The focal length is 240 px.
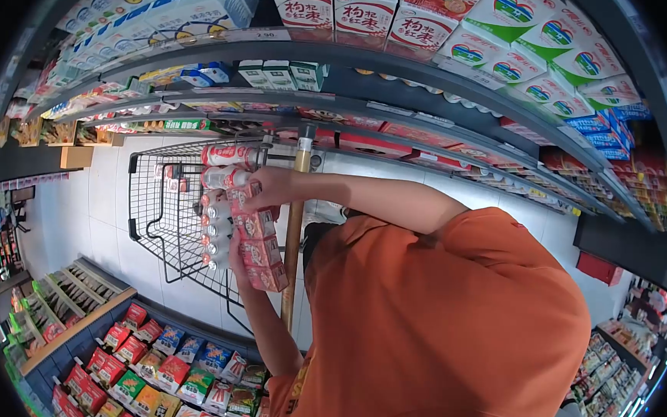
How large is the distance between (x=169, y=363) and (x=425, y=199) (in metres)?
1.84

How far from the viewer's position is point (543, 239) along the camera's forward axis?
4.872 ft

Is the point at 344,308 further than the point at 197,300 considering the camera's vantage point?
No

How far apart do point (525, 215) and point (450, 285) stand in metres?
1.86

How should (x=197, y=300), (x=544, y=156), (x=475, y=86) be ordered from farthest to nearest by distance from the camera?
(x=197, y=300)
(x=544, y=156)
(x=475, y=86)

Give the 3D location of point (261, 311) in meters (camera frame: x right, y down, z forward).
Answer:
(-0.149, 0.212, 0.442)

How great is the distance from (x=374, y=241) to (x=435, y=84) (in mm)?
306

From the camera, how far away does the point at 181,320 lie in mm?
1505

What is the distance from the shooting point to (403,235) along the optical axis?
0.40 m

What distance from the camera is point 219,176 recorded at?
53.8cm

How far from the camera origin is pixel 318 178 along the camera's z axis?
343mm

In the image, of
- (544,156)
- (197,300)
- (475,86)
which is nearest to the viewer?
(475,86)

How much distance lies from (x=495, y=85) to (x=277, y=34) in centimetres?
31.4

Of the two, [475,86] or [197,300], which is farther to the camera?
[197,300]

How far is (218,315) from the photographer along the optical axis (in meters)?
1.48

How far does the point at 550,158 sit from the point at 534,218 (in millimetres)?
1327

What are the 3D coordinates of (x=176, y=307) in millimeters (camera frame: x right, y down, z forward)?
(-1287, 792, 1505)

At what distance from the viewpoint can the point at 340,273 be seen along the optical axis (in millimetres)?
390

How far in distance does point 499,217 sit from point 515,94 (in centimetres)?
19.6

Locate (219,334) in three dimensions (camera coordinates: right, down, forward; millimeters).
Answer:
(-894, 968, 1503)

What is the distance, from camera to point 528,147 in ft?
1.79

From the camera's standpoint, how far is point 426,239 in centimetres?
39.8
